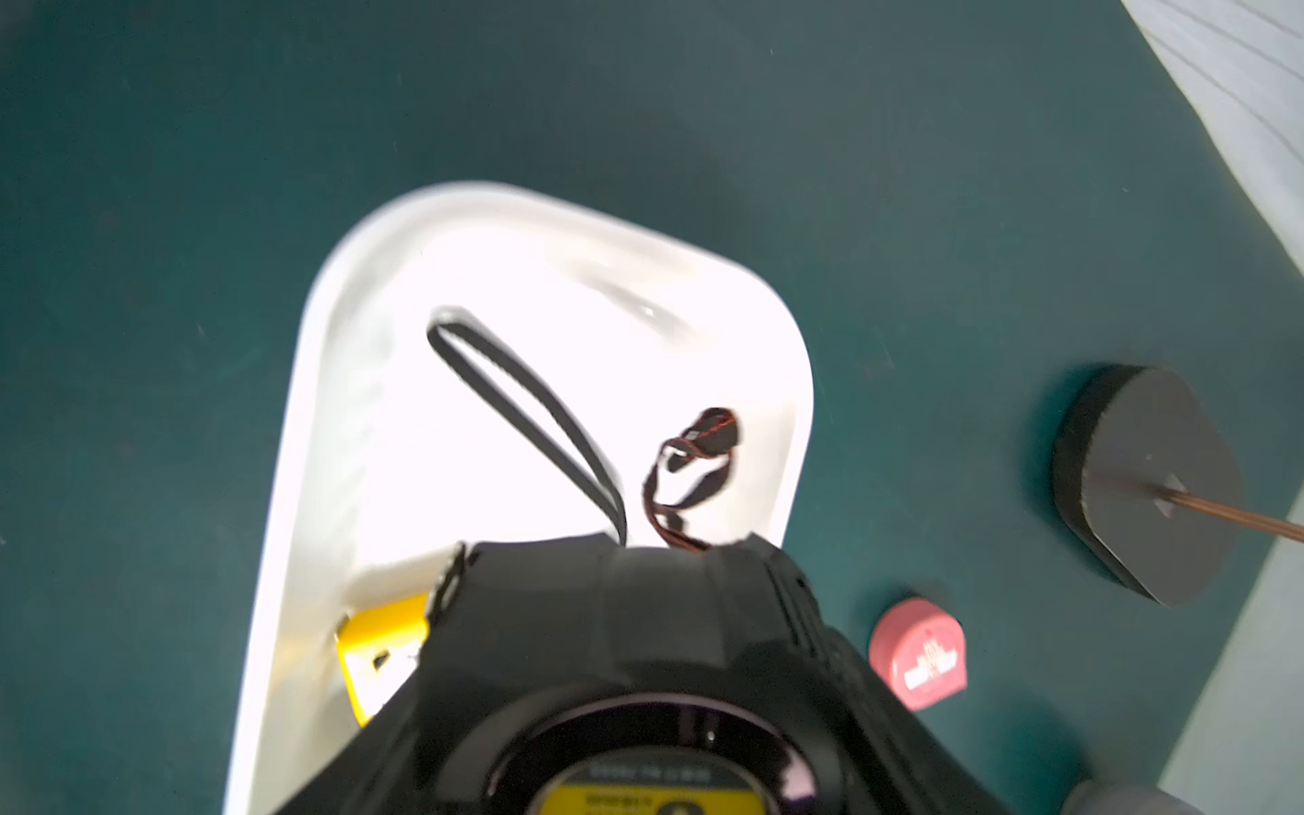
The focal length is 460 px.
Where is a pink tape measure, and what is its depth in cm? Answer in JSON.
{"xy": [917, 643], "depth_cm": 26.9}
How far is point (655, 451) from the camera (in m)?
0.219
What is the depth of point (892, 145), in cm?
23.3
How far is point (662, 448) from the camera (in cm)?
22.0
